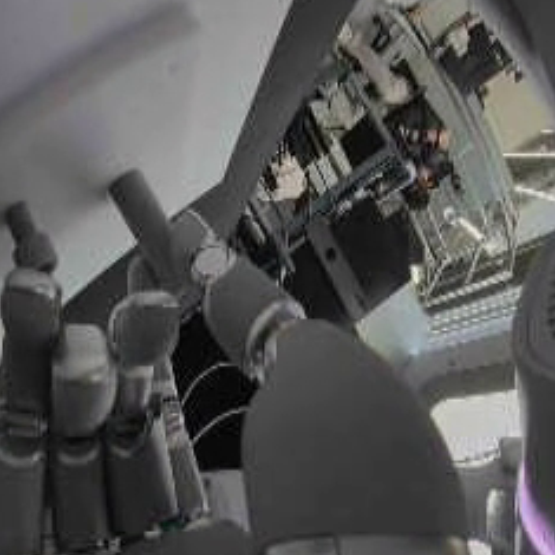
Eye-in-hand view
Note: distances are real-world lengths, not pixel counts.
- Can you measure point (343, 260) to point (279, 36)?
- The distance from point (343, 260) to point (279, 36) is 1.00 m.
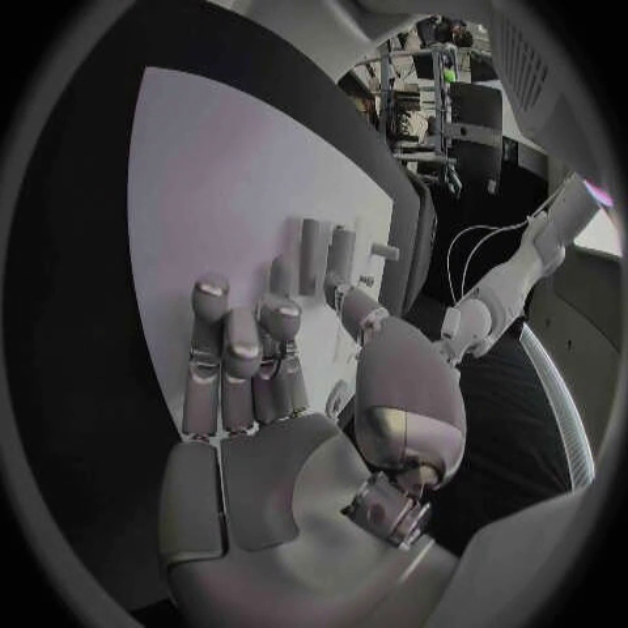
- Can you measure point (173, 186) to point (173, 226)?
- The distance from point (173, 186) to point (173, 226) is 0.02 m.
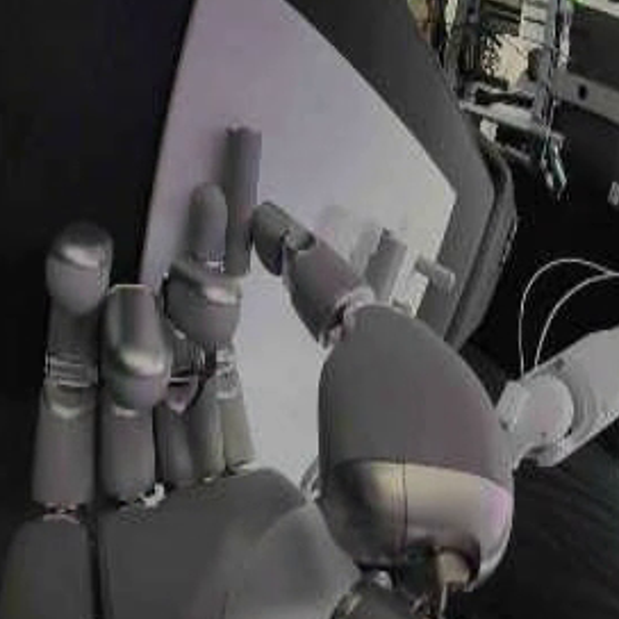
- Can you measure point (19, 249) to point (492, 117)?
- The distance from point (19, 249) to point (492, 117) is 1.24 m.
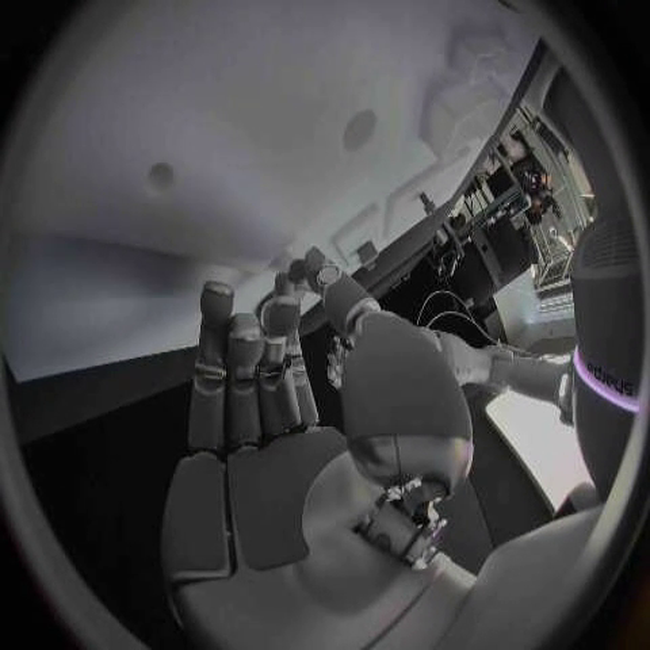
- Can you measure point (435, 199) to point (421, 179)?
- The distance from point (435, 199) to point (421, 179) is 0.11 m.
